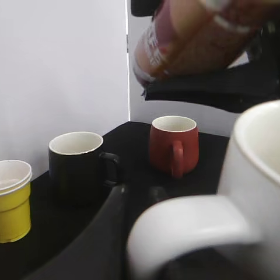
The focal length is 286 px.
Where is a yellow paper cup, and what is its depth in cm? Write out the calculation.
Location: (0, 199)
Endpoints: (0, 161), (0, 243)
Apparent size = 243 − 161 = 82 px
Physical size ≈ 10.1 cm
Depth = focal length × physical size / apparent size = 286 × 10.1 / 82 = 35.2 cm
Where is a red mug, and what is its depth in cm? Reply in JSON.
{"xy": [173, 144], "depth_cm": 46.1}
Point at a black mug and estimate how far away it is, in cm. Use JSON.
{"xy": [79, 164], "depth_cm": 39.7}
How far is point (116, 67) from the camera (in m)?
0.673
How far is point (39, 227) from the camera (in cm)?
38.1
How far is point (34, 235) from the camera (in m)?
0.367
